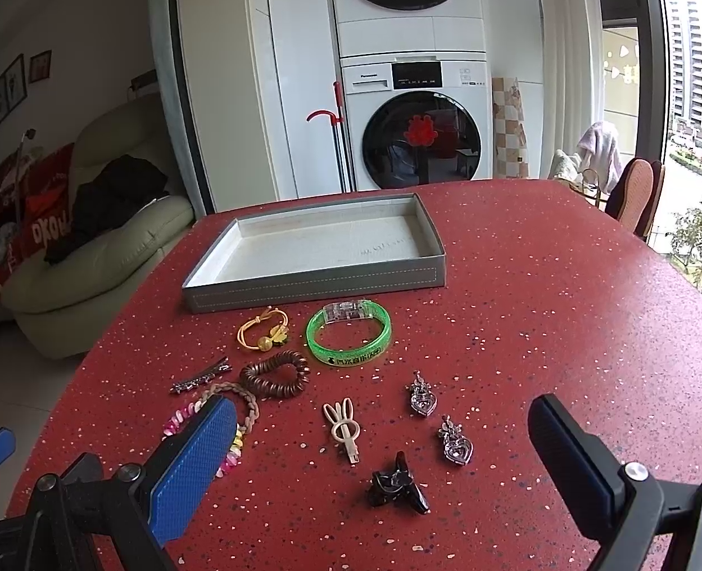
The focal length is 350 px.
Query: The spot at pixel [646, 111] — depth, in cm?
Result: Approximately 74.2 cm
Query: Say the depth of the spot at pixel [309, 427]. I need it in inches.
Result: Approximately 9.0 in
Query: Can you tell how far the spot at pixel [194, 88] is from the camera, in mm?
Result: Approximately 979 mm
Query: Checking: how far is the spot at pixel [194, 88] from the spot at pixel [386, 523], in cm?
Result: Approximately 129.5 cm
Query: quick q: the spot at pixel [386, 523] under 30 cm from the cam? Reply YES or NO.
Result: YES
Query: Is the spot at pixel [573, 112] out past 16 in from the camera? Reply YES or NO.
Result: YES
